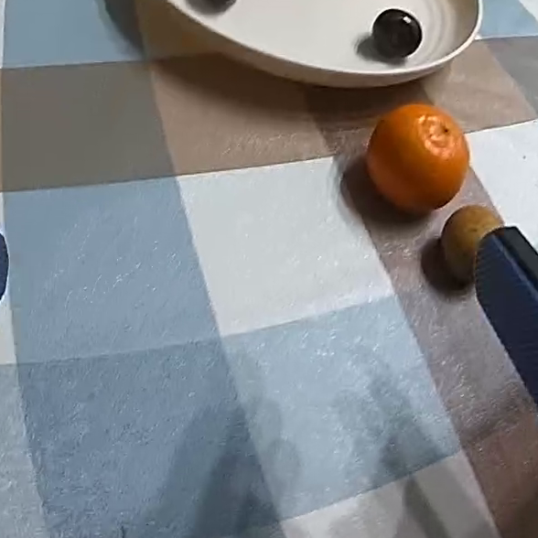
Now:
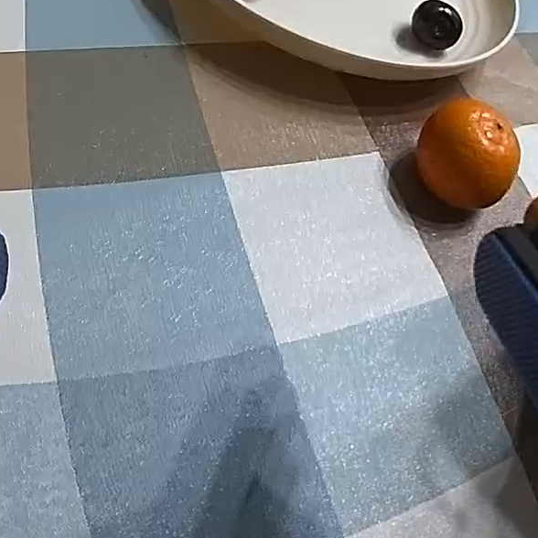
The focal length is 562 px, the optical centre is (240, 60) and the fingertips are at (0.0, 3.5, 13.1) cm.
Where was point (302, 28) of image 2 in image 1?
[257, 42]
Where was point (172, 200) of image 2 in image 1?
[128, 203]
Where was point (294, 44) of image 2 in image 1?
[250, 56]
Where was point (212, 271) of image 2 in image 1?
[162, 268]
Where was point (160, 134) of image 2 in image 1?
[121, 143]
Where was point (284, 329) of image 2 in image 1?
[228, 323]
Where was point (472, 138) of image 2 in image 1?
[416, 141]
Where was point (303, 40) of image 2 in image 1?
[258, 53]
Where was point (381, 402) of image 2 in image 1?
[322, 394]
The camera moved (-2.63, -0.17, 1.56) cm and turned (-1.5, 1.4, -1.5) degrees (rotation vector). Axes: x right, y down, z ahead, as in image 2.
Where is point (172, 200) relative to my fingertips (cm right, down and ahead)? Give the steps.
Match in image 1: (128, 203)
Lens distortion: small
With the camera's turn undone = (128, 203) rotated by (1.5, -1.4, 1.5) degrees = (111, 185)
Parallax in x = 111 − 172 = -61 px
Pixels from centre = 111 − 240 = -129 px
Depth = (focal length × move right − pixels from centre × move ahead) ÷ parallax = (562 × (-2.63) − (-129) × 1.56) ÷ (-61) = (-1478.06 − (-201.24)) ÷ (-61) = -1276.82 ÷ (-61) = 20.9 cm
Right of the camera ≈ -2.6 cm
Down from the camera ≈ 5.4 cm
Offset = (right, down, depth) − fingertips = (-2.6, 5.4, 20.9) − (0.0, 3.5, 13.1) = (-2.6, 1.9, 7.8) cm
Between the fingers? no
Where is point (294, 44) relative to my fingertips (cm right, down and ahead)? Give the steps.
Match in image 1: (250, 56)
Lens distortion: small
With the camera's turn undone = (250, 56) rotated by (1.5, -1.4, 1.5) degrees = (237, 41)
Parallax in x = 237 − 294 = -57 px
Pixels from centre = 237 − 240 = -3 px
Depth = (focal length × move right − pixels from centre × move ahead) ÷ parallax = (562 × (-2.63) − (-3) × 1.56) ÷ (-57) = (-1478.06 − (-4.68)) ÷ (-57) = -1473.38 ÷ (-57) = 25.8 cm
Right of the camera = (x − centre x) × depth ÷ focal length = (294 − 240) × 25.8 ÷ 562 = 2.5 cm
Down from the camera = (y − centre y) × depth ÷ focal length = (44 − 60) × 25.8 ÷ 562 = -0.7 cm
Offset = (right, down, depth) − fingertips = (2.5, -0.7, 25.8) − (0.0, 3.5, 13.1) = (2.5, -4.2, 12.7) cm
Between the fingers? no
